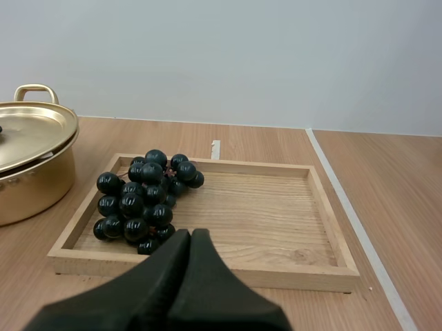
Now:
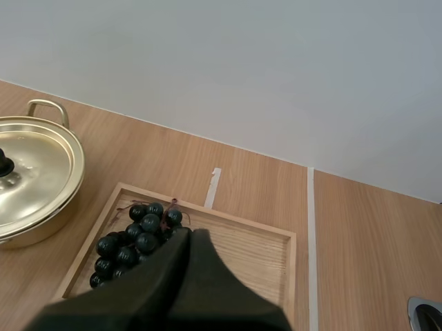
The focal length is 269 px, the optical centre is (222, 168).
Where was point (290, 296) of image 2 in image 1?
[329, 214]
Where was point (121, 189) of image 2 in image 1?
[120, 158]
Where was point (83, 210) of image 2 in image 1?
[80, 187]
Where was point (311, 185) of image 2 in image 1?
[313, 140]
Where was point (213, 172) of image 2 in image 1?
[212, 143]
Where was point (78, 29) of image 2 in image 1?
[63, 31]
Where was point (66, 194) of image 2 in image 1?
[60, 142]
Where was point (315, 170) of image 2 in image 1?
[314, 130]
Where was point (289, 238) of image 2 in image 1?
[307, 172]
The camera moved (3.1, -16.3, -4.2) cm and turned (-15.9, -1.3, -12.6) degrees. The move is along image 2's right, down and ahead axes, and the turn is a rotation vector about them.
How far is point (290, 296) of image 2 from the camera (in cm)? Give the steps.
In image 1: (329, 214)
Lens distortion: small
Corrected for the turn = (329, 214) rotated by (15.9, 1.3, 12.6) degrees = (329, 162)
Shift in y = 162 − 296 = -134 px
Pixels from centre = 162 − 168 = -6 px
Depth = (focal length × move down − pixels from centre × move ahead) / shift = (269 × (-16.3) − (-6) × (-4.2)) / (-134) = (-4384.7 − 25.2) / (-134) = -4409.9 / (-134) = 32.9 cm
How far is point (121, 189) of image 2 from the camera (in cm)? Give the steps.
In image 1: (120, 158)
Lens distortion: small
Corrected for the turn = (120, 158) rotated by (15.9, 1.3, 12.6) degrees = (134, 58)
Shift in y = 58 − 189 = -131 px
Pixels from centre = 58 − 168 = -110 px
Depth = (focal length × move down − pixels from centre × move ahead) / shift = (269 × (-16.3) − (-110) × (-4.2)) / (-131) = (-4384.7 − 462) / (-131) = -4846.7 / (-131) = 37.0 cm
